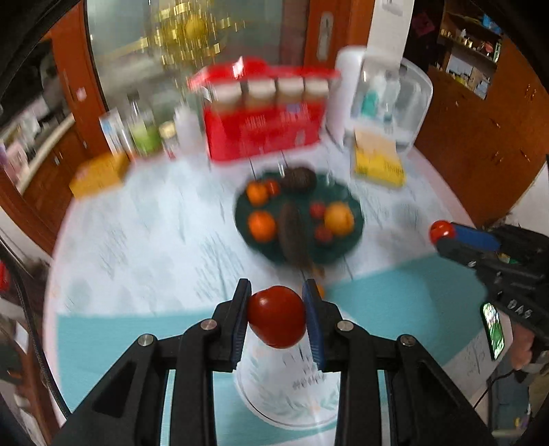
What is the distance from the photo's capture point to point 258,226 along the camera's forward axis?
0.333m

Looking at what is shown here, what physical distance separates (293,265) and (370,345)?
24.0 cm

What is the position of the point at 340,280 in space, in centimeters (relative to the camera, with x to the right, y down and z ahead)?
(11.0, 7.9, 32.9)

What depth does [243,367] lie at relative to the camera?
25.0 cm

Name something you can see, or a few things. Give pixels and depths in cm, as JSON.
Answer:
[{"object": "white plate", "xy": [275, 405], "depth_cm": 22.0}, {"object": "round table", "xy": [144, 220], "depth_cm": 37.9}]

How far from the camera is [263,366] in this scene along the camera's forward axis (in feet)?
0.828

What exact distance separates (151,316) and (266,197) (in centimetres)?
29.3

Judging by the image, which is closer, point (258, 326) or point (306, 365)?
point (258, 326)

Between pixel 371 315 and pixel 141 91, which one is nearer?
pixel 371 315

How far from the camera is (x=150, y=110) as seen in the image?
1.336 ft

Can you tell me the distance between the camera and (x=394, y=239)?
0.378 metres

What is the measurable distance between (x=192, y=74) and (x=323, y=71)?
0.352 metres

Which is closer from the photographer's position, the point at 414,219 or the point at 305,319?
the point at 305,319

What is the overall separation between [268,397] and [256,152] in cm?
48.2

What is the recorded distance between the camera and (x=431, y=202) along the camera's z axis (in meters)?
0.445

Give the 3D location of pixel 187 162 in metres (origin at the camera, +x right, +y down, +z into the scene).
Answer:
(-0.215, -0.176, 0.480)

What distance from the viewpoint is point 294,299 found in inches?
4.21

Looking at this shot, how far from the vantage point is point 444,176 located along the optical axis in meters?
1.389
